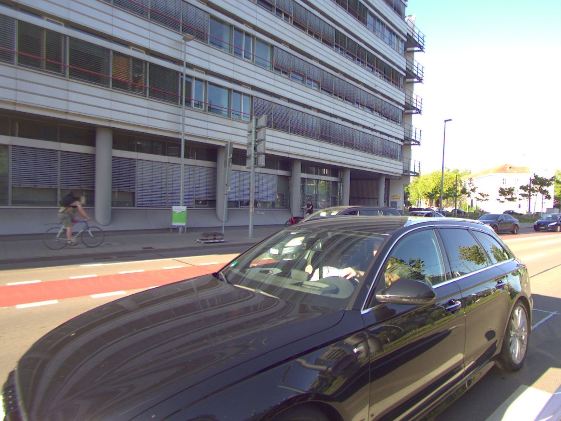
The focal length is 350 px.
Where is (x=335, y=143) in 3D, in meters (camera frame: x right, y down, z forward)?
(4.00, -4.68, 25.03)

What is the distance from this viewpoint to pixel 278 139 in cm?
2105

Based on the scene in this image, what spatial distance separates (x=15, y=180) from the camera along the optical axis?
1330 cm

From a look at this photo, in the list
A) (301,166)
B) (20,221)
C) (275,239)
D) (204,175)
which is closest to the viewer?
(275,239)

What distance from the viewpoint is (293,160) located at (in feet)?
75.9

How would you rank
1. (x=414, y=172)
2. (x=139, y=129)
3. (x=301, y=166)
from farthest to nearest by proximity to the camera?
(x=414, y=172) > (x=301, y=166) > (x=139, y=129)

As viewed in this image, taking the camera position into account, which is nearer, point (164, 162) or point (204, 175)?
point (164, 162)

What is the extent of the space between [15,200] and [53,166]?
1.74m

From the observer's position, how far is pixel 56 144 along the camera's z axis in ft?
46.1

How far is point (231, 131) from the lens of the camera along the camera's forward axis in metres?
18.6

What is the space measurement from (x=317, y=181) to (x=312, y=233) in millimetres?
23257

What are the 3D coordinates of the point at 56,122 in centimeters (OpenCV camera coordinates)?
(-886, -334, 1422)

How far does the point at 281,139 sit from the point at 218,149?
415 cm

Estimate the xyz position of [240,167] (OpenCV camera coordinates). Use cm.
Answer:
(-229, -240, 2044)

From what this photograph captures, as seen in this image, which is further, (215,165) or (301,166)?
(301,166)

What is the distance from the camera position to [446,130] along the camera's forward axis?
27.9 m

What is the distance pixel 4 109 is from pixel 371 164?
23798 millimetres

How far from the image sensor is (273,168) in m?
22.3

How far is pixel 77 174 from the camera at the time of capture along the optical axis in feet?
48.1

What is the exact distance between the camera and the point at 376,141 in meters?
29.4

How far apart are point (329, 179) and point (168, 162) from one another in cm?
1328

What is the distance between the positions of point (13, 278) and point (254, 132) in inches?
410

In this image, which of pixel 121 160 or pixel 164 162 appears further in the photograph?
pixel 164 162
